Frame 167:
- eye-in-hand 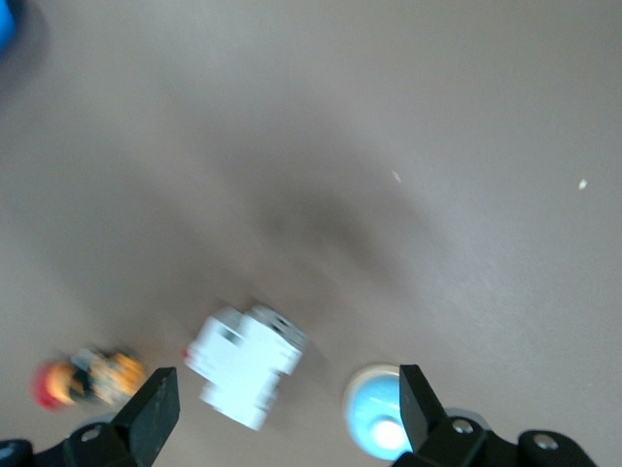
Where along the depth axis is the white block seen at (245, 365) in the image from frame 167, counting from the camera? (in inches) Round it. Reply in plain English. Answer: The white block seen at (245, 365) in the image from frame 167 sits 11 inches from the camera.
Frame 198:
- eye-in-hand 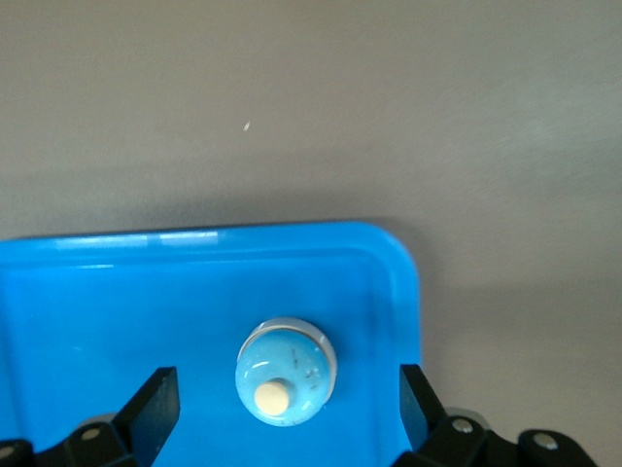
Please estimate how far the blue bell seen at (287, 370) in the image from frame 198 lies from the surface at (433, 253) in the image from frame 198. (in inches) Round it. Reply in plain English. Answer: In the real scene, the blue bell seen at (287, 370) in the image from frame 198 and the surface at (433, 253) in the image from frame 198 are separated by 4 inches, point to point.
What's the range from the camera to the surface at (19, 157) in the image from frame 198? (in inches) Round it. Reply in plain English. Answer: The surface at (19, 157) in the image from frame 198 appears at a camera distance of 10 inches.
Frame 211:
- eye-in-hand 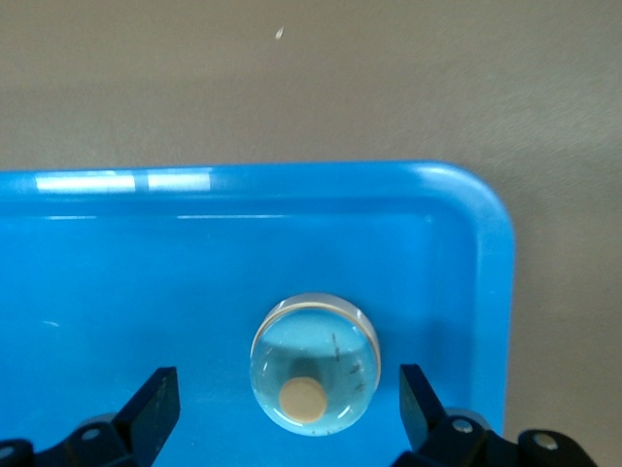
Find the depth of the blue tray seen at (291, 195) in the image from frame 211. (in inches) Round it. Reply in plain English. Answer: The distance between the lens and the blue tray seen at (291, 195) in the image from frame 211 is 6 inches.
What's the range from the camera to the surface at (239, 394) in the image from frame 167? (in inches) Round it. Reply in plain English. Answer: The surface at (239, 394) in the image from frame 167 sits 11 inches from the camera.
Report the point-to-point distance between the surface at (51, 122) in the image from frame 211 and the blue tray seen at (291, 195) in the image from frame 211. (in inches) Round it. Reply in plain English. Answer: The Euclidean distance from the surface at (51, 122) in the image from frame 211 to the blue tray seen at (291, 195) in the image from frame 211 measures 6 inches.
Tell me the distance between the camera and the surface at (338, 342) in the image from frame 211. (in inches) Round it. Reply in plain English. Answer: The image puts the surface at (338, 342) in the image from frame 211 at a depth of 6 inches.
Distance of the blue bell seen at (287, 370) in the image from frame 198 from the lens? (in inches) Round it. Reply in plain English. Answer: The blue bell seen at (287, 370) in the image from frame 198 is at a depth of 8 inches.
